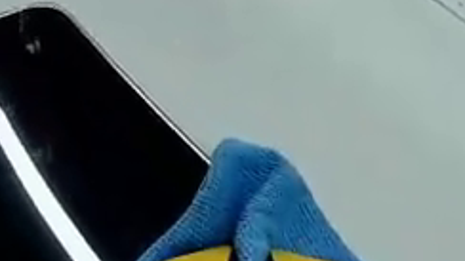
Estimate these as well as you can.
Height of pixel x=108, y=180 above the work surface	0.0 cm
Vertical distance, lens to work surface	12.9 cm
